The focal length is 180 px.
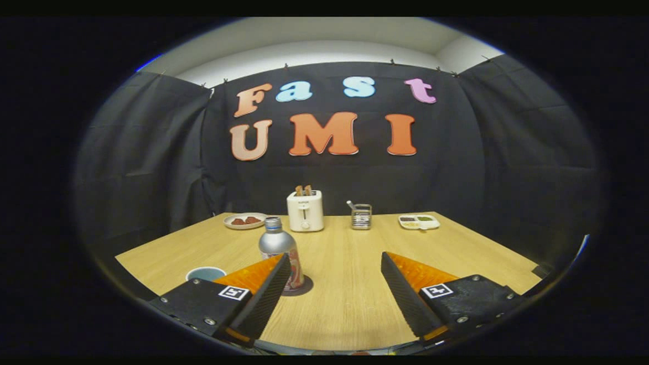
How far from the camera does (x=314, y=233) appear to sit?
27.29 inches

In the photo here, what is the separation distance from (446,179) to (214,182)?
1.374m

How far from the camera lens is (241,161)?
98.3 cm

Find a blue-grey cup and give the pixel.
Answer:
[205, 273]

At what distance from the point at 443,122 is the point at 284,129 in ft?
2.928

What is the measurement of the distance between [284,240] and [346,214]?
645mm

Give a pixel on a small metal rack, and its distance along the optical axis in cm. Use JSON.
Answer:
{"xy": [361, 215], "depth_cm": 70.4}

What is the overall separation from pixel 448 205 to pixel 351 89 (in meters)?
0.914

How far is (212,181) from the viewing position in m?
0.987

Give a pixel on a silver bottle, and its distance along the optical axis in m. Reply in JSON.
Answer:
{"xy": [279, 247], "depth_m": 0.282}

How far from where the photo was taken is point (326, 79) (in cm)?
86.1

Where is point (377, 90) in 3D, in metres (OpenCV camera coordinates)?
(0.287, -0.585, 0.829)

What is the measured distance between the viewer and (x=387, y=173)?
2.809ft

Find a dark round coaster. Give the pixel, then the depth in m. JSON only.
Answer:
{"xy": [304, 288], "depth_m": 0.315}

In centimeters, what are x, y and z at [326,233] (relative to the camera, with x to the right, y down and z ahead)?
(0.8, 23.1, 68.7)

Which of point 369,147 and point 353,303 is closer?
point 353,303

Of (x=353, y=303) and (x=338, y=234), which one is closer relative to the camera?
(x=353, y=303)

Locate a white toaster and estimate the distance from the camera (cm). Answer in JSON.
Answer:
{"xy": [305, 210], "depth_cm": 68.7}

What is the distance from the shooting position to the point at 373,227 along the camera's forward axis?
70.4 centimetres

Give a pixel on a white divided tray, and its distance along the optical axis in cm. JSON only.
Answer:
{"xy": [419, 221], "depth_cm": 67.0}

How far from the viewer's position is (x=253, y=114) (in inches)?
37.24

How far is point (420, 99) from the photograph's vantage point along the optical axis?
2.600 ft

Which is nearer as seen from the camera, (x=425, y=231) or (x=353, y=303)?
(x=353, y=303)
